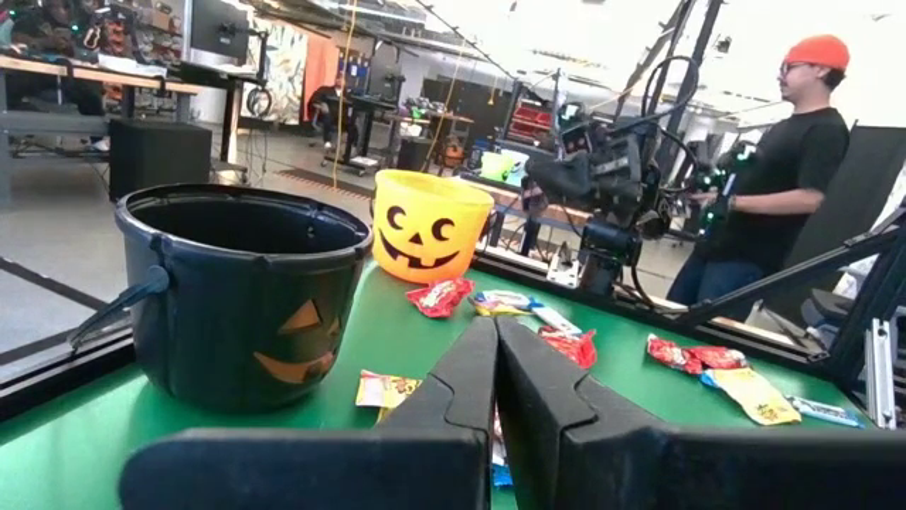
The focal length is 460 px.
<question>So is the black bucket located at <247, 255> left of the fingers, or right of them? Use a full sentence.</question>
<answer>The black bucket located at <247, 255> is positioned to the gripper's left.</answer>
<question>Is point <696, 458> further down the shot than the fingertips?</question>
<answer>Yes.</answer>
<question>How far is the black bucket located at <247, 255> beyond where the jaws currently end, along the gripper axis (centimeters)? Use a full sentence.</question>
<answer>Ignoring sideways offset, the black bucket located at <247, 255> is ahead of the fingertips along the approach axis by 15.3 centimeters.</answer>
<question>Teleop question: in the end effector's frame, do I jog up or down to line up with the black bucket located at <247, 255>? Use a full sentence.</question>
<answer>To aim directly at the black bucket located at <247, 255>, the end effector must shift, in its own frame, down.</answer>
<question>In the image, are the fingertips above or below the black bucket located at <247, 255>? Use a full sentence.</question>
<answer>The fingertips appear below the black bucket located at <247, 255> in the image.</answer>
